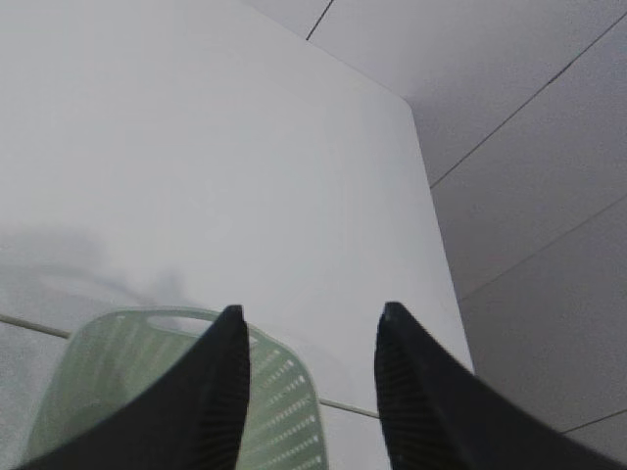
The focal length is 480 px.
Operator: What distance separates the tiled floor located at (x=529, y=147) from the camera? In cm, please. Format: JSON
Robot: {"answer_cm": 82.8}
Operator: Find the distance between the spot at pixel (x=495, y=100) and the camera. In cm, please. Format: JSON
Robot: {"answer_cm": 78.8}
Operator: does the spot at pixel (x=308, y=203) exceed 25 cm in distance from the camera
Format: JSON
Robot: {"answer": true}
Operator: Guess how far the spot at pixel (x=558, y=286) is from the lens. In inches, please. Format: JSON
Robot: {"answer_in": 35.6}
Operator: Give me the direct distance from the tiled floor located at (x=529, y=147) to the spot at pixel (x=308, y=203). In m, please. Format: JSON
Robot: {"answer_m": 0.482}
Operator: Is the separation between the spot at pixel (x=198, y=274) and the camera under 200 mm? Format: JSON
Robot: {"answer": false}
